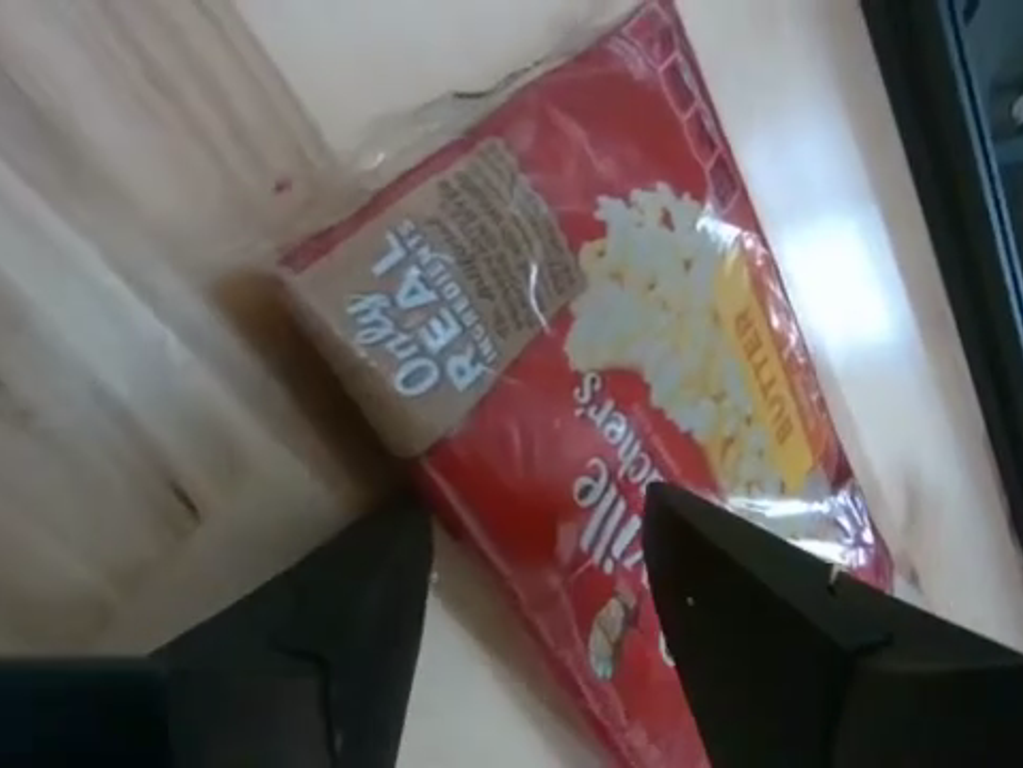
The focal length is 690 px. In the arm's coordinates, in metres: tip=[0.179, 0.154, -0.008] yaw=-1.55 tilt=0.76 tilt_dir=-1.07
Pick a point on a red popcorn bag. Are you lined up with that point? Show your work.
Red popcorn bag: pixel (648, 365)
Where the gripper would land if lowered vertically: (543, 511)
Offset right in the picture ≈ 0.013 m
Offset up in the picture ≈ 0.023 m
Picture right, in the arm's axes = (cos(yaw), sin(yaw)) = (cos(-1.55), sin(-1.55)) = (0.021, -1.000)
Picture up, in the arm's axes = (-sin(yaw), cos(yaw)) = (1.000, 0.021)
Move = offset right × picture right + offset up × picture up = 0.013 × (0.021, -1.000) + 0.023 × (1.000, 0.021) = (0.023, -0.013) m
Target = tip + move = (0.179, 0.154) + (0.023, -0.013) = (0.202, 0.141) m
Distance to move = √(0.023² + (-0.013)²) = 0.026 m
Lined up (within 0.02 m)? 0.026 ≥ 0.02, so no
